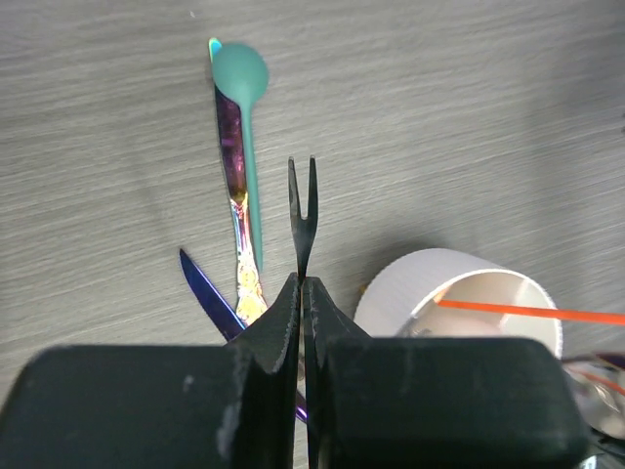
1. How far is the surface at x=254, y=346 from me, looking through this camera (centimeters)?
8.1 centimeters.
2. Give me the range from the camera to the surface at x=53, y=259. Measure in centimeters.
28.2 centimeters.
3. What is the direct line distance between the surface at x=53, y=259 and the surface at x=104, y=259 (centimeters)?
3.5 centimeters.
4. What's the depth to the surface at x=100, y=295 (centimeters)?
29.6 centimeters.
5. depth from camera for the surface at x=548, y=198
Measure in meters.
0.382 meters.
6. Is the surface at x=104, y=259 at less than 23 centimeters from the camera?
No.
